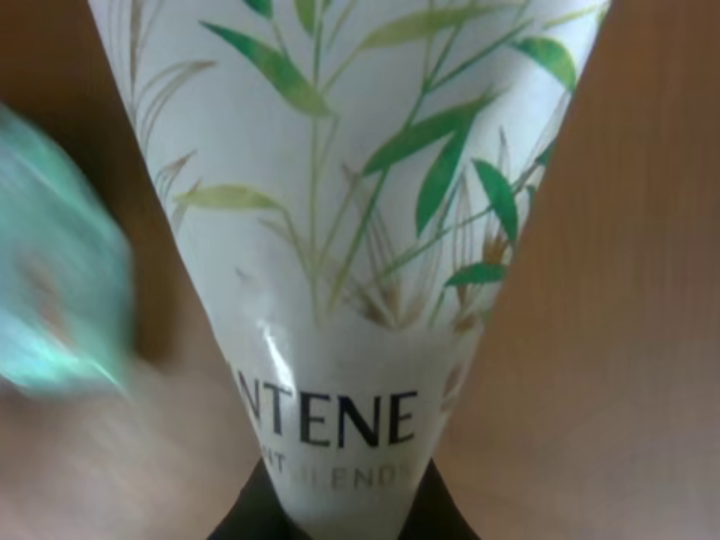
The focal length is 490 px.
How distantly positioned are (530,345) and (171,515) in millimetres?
181

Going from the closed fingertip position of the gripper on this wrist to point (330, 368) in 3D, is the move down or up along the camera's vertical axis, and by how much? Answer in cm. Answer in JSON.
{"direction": "up", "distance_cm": 2.4}

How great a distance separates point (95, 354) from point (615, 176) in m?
0.211

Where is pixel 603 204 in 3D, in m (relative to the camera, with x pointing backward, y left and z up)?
(-0.164, -0.080, 0.022)

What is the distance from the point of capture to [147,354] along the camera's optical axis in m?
0.222

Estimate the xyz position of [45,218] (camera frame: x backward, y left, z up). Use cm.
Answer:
(-19.1, 12.8, 2.1)

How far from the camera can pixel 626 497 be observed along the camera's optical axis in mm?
169

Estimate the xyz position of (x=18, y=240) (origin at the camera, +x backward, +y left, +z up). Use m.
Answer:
(-0.187, 0.136, 0.012)

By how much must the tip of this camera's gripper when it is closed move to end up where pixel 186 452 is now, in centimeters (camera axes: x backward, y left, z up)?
(-12.5, 7.5, -4.9)

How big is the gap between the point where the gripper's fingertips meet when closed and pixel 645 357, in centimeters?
12.0

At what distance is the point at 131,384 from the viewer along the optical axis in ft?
0.743

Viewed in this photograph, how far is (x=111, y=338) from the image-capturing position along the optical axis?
0.209 m

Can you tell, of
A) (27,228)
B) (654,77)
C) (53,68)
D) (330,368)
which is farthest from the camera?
(53,68)

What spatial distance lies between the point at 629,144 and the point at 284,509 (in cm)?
15.5

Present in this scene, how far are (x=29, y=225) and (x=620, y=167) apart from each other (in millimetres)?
219

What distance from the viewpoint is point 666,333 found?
161 millimetres

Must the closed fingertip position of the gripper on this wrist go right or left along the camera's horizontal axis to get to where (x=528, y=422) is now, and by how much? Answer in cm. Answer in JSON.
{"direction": "right", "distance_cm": 6.4}

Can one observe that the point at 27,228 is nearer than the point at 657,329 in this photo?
No

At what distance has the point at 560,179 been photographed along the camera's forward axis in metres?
0.167

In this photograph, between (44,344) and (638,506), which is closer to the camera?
(638,506)

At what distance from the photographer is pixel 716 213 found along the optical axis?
15.5 cm

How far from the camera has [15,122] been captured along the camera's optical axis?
0.191 metres

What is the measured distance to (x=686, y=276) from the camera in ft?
0.521

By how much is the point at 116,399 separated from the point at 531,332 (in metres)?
0.191

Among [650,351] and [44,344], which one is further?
[44,344]

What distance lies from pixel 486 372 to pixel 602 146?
0.086m

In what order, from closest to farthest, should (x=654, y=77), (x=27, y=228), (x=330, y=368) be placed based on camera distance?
(x=330, y=368), (x=654, y=77), (x=27, y=228)
